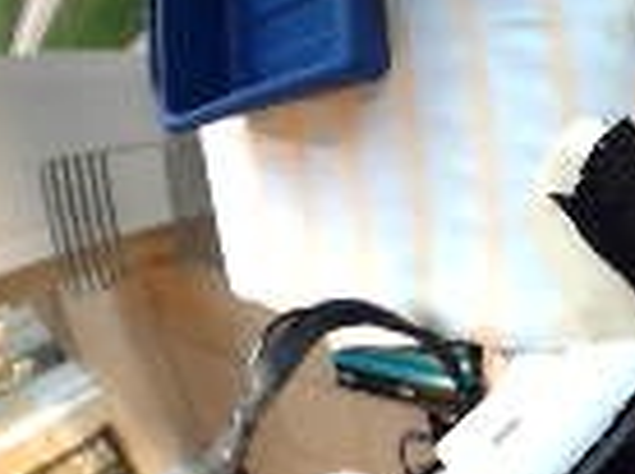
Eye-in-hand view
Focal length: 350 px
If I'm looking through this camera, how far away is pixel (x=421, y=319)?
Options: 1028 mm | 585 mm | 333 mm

333 mm

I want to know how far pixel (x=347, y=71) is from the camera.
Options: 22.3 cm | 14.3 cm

22.3 cm

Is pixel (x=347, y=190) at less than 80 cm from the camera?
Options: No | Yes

Yes

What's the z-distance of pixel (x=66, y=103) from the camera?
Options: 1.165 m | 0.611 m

1.165 m

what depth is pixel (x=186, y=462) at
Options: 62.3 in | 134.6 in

134.6 in

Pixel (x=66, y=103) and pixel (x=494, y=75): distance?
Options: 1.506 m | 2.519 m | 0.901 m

1.506 m

